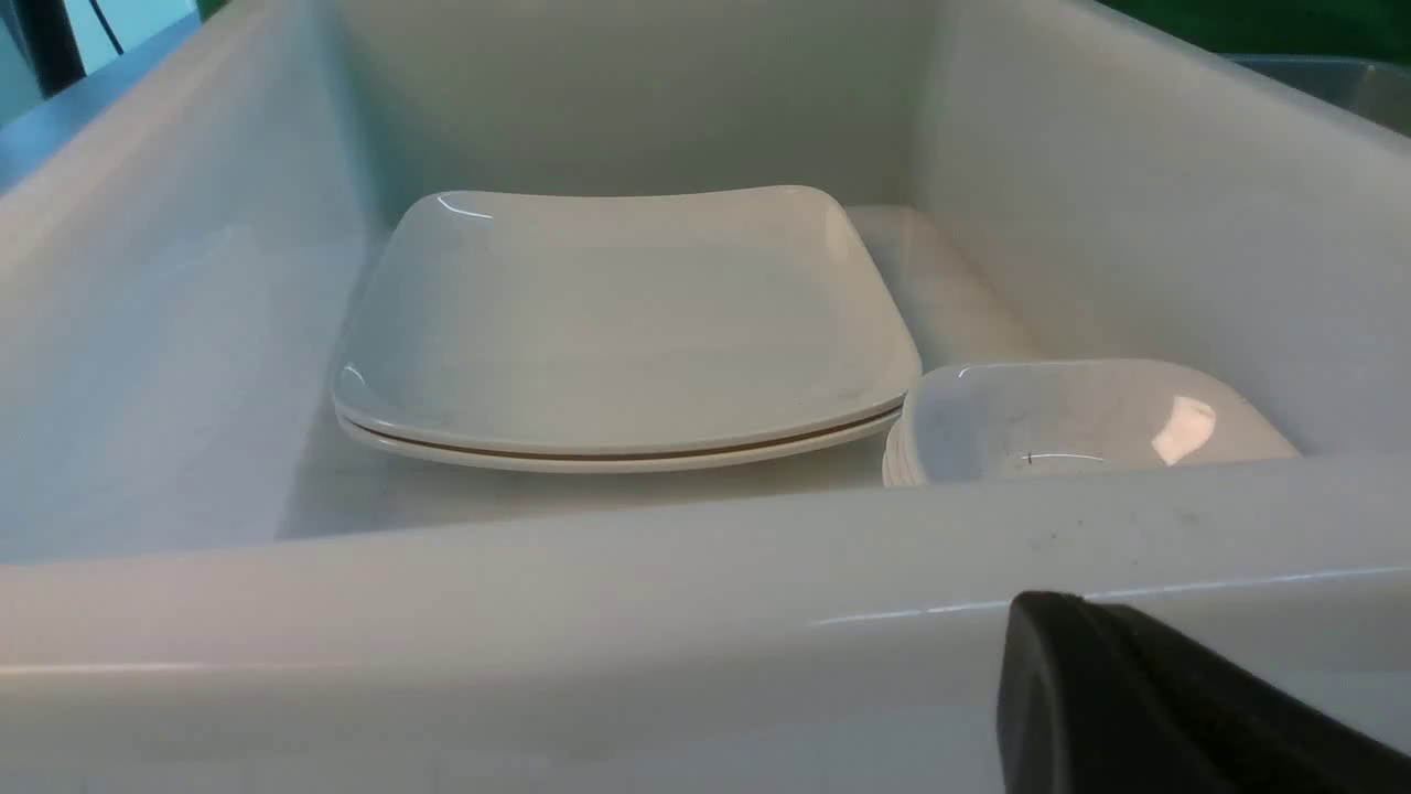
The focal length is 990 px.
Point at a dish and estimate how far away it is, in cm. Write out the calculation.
Pixel: (664, 323)
Opposite edges: (350, 327), (901, 319)
Span in the image = sqrt((901 - 350)^2 + (327 - 319)^2) = 551 px
True span ≈ 24.1 cm
Distance from the camera = focal length * true span / span in the image = 990 * 24.1 / 551 = 43.3 cm
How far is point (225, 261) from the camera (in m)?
0.344
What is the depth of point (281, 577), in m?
0.146
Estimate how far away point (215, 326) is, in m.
0.328
